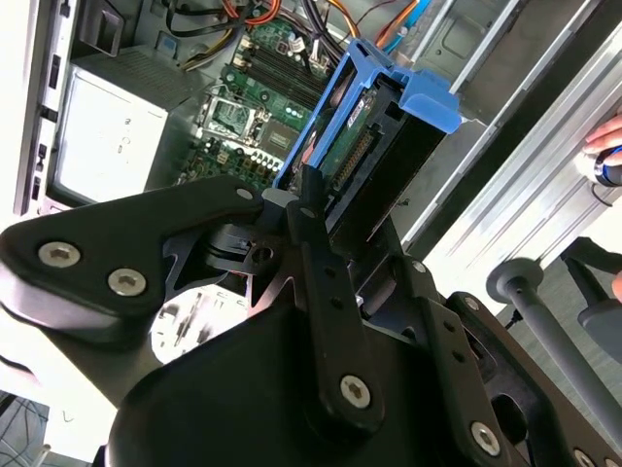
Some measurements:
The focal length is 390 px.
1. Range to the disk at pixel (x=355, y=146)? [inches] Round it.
About 5in from the camera.
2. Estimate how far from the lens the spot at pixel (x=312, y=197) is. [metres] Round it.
Somewhere near 0.13m.
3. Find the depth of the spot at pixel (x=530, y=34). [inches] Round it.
I'd estimate 14in.
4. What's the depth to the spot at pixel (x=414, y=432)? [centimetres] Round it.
Close to 7cm.
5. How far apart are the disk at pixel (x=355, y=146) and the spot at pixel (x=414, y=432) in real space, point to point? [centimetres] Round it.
approx 9cm
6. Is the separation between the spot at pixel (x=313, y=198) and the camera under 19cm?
Yes
